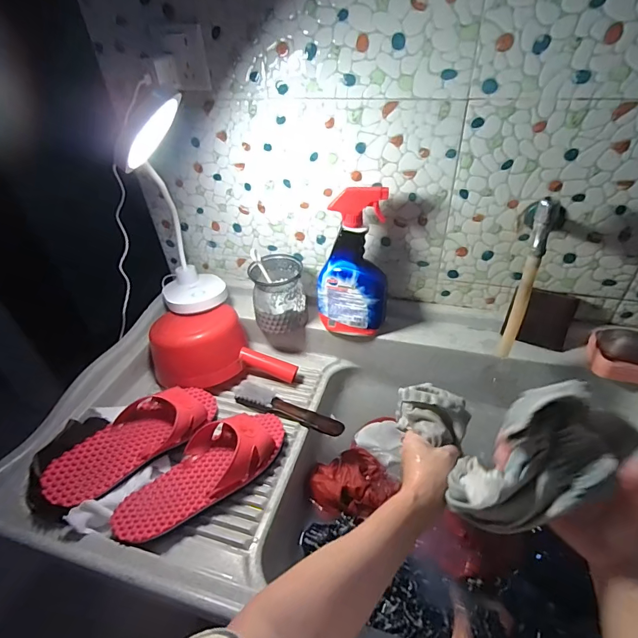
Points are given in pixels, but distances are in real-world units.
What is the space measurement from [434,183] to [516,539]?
0.54m

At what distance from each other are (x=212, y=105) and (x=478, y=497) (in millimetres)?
674

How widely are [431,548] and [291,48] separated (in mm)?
757

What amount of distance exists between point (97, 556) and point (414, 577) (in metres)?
0.41

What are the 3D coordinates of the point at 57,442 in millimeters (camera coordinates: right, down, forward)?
(-403, 190, 602)

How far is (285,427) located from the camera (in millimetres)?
661

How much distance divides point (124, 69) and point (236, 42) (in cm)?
20.2

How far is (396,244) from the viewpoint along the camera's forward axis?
0.71 meters

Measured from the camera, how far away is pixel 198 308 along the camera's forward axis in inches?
29.95

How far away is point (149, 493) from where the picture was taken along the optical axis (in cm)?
53.6

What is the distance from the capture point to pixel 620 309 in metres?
0.68

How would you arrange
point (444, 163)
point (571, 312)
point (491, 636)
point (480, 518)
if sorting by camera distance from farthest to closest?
point (571, 312) → point (444, 163) → point (491, 636) → point (480, 518)

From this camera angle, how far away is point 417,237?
69.3 centimetres

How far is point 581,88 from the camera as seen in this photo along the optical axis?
1.642ft

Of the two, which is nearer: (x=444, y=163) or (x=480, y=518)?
(x=480, y=518)

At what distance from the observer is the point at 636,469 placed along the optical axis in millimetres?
328

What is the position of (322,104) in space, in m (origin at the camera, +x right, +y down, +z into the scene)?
(0.005, -0.329, 0.600)

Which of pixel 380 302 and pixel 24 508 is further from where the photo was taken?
pixel 380 302

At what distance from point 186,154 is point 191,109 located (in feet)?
0.26

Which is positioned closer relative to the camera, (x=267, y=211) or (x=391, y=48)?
(x=391, y=48)

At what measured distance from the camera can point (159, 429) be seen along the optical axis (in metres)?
0.62

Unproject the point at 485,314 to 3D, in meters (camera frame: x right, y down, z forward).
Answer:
(0.319, -0.009, 0.751)

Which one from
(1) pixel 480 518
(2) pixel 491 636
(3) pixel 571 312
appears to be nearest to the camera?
(1) pixel 480 518
